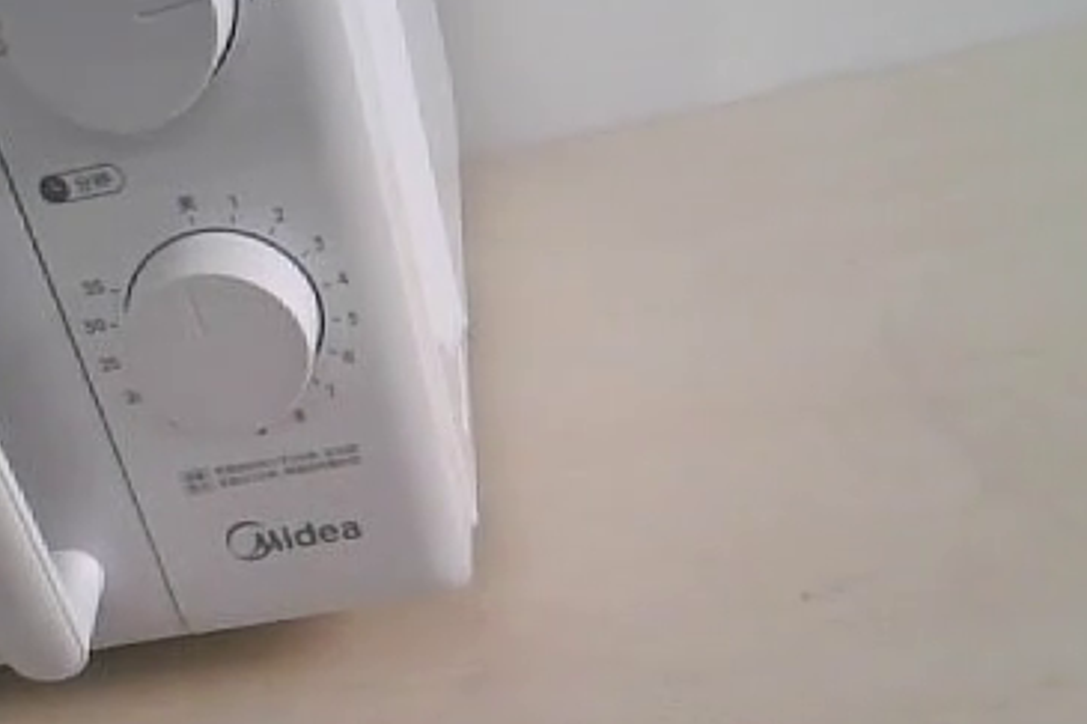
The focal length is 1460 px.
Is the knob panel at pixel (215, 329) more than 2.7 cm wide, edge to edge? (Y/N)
Y
